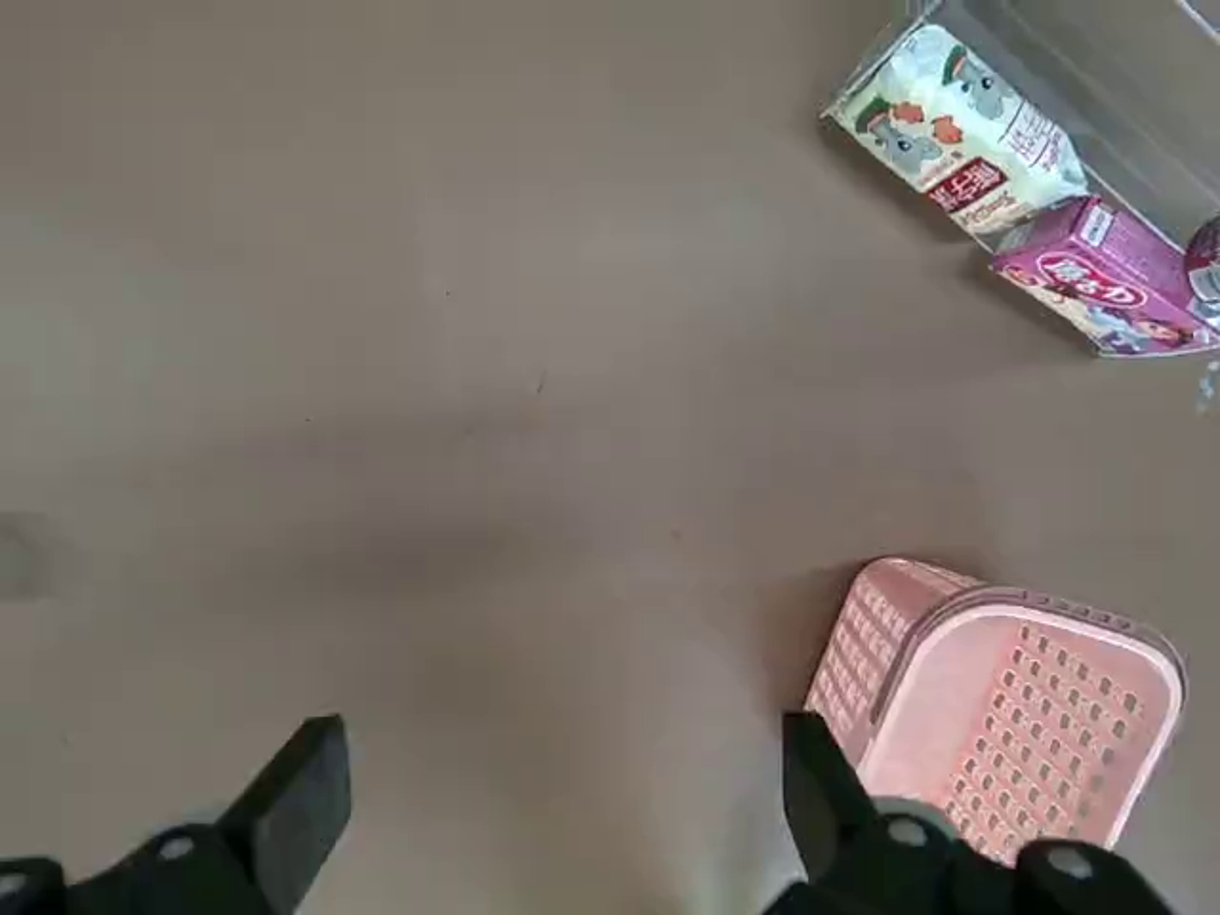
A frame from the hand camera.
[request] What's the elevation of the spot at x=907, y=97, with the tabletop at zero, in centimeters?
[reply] 10.1 cm
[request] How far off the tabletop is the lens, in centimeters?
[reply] 61.2 cm
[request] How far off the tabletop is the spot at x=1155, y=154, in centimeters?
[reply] 10.5 cm
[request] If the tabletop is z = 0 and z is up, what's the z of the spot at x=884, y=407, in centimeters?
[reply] 0.0 cm
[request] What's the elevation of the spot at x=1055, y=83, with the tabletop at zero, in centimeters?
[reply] 10.2 cm
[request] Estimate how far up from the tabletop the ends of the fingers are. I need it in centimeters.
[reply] 47.0 cm
